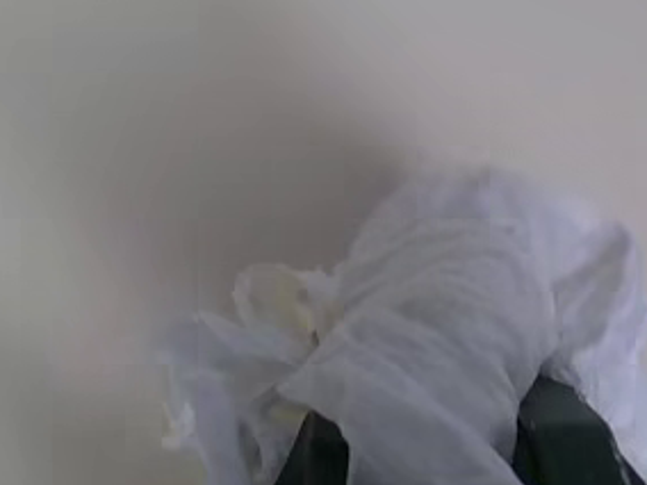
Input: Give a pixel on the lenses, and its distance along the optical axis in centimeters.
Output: I can't tell, because I don't see any lenses.
